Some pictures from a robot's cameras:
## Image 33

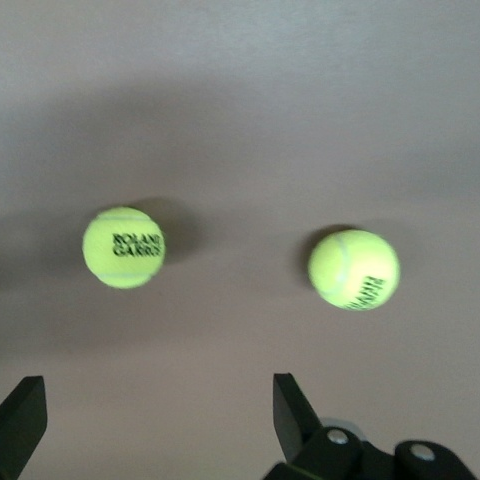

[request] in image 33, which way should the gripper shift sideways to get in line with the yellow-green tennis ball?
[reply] right
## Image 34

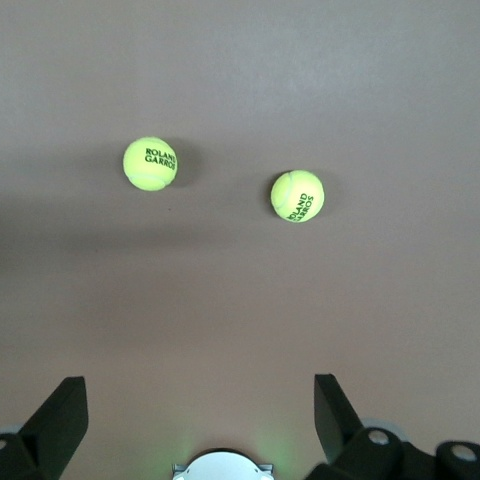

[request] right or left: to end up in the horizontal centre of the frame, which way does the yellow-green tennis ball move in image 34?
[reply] right
